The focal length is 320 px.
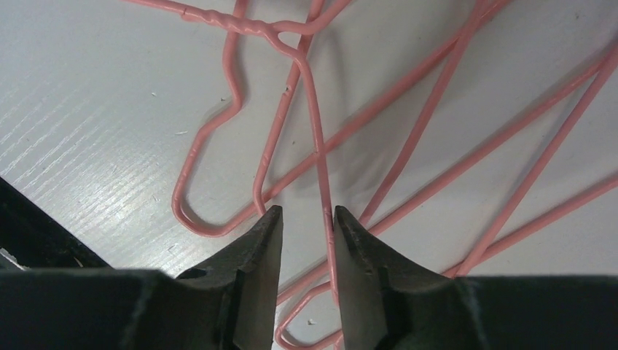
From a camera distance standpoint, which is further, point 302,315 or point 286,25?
point 302,315

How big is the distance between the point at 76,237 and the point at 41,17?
11.3 centimetres

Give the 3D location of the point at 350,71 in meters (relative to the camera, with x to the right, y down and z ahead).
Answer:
(0.017, -0.044, 0.133)

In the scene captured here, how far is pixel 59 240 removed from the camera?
0.600 ft

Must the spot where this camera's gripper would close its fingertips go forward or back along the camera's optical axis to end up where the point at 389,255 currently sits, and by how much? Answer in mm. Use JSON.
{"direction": "back", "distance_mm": 61}

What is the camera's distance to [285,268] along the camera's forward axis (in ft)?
0.587

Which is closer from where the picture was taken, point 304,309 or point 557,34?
point 557,34

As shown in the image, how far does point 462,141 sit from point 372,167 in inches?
1.67

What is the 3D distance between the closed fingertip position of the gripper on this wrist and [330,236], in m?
0.026

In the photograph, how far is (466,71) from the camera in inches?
5.17

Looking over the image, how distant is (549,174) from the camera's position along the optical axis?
5.86 inches

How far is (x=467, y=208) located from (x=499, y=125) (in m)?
0.043

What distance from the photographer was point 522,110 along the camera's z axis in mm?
137

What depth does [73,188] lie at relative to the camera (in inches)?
6.40

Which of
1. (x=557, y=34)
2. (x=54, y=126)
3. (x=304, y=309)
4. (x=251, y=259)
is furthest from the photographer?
(x=304, y=309)

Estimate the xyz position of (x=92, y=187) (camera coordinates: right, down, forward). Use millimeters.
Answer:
(-114, 6, 162)

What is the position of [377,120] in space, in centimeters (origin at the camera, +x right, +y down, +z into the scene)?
(3.0, -2.5, 14.1)

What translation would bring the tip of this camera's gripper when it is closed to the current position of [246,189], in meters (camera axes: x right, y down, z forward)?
(-0.031, -0.010, 0.009)

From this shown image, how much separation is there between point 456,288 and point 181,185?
150 millimetres

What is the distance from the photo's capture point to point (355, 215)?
0.162 metres

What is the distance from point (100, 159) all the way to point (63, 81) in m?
0.038

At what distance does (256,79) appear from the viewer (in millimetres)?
136

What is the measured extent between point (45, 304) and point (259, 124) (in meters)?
0.119

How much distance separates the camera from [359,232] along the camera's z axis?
0.353ft

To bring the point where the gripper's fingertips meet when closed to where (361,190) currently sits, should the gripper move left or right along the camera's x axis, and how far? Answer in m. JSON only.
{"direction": "right", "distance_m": 0.026}

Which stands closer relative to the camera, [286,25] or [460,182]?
[286,25]

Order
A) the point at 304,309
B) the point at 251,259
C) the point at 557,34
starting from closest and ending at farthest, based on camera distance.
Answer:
1. the point at 251,259
2. the point at 557,34
3. the point at 304,309
